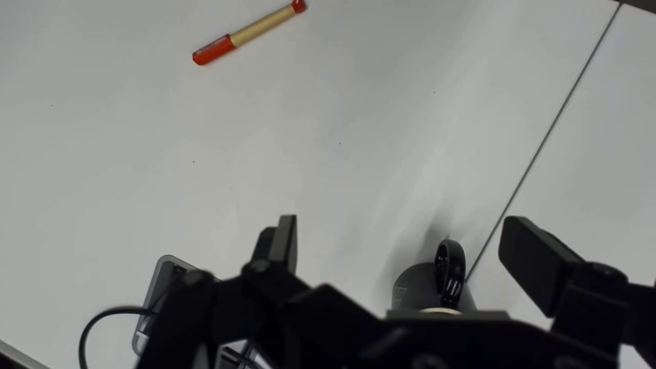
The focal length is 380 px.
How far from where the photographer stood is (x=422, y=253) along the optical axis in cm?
41.5

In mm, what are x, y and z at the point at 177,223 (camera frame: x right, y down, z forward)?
(-188, 48, 469)

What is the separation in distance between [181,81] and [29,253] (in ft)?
1.11

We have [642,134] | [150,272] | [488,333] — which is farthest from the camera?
[150,272]

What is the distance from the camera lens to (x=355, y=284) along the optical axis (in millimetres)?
438

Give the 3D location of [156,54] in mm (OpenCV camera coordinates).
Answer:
(-196, -150, 432)

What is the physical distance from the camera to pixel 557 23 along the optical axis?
0.35 metres

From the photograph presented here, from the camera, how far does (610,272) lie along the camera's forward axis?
0.375 feet

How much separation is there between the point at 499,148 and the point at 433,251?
128mm

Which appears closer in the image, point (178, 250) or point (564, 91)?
point (564, 91)

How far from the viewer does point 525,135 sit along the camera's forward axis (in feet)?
1.22

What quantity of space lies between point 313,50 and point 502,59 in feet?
0.61

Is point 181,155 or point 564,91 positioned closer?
point 564,91

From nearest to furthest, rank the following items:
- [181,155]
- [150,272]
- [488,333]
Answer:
[488,333], [181,155], [150,272]

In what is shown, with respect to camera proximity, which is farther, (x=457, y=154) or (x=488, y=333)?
(x=457, y=154)

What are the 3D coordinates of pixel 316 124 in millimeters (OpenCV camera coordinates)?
(-12, -67, 410)

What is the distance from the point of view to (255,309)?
112mm

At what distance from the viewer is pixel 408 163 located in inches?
15.66

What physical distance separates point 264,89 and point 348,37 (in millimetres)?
106

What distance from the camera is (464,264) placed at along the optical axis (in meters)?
0.34

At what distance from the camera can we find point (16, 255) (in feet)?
1.74

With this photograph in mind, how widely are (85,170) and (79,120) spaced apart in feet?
0.21

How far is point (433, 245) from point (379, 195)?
81 mm
